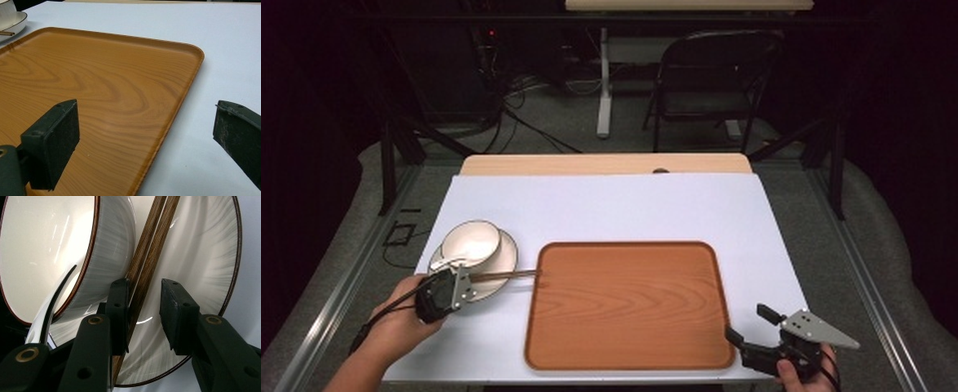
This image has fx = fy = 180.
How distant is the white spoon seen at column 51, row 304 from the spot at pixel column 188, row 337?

Close to 67 millimeters.

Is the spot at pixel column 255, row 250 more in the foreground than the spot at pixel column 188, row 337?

No.

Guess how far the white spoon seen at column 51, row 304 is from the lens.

I'd say 89 millimeters.

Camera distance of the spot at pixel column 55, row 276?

Around 150 millimeters.

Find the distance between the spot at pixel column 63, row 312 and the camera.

87 millimeters from the camera.

